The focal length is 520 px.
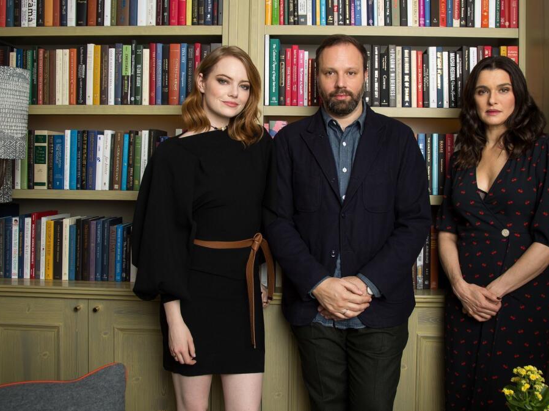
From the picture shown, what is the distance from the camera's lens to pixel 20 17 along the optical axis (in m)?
2.34

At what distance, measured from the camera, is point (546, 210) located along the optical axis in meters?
1.72

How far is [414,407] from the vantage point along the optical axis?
81.6 inches

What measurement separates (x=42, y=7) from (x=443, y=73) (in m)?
1.77

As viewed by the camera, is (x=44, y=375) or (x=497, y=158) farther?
(x=44, y=375)

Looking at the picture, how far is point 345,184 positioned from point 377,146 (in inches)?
7.0

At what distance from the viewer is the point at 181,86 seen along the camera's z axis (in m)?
2.25

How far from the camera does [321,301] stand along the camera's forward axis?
1.72 meters

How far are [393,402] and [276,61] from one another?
146cm

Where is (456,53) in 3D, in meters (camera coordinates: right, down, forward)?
(0.77, -0.65, 2.15)

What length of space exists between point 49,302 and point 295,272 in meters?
1.13

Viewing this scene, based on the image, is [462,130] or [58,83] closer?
[462,130]

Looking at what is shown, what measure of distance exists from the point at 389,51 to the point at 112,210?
1544 mm

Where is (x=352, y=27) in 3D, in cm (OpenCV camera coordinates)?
(33, -75, 215)

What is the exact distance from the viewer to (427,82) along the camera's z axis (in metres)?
2.16

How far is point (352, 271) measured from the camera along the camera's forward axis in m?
1.77

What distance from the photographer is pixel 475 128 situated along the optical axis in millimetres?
1923

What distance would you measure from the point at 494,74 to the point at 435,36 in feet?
1.31

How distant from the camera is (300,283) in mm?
1731

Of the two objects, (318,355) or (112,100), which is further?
(112,100)

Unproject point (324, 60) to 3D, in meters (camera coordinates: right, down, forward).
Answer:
(0.18, -0.52, 1.84)
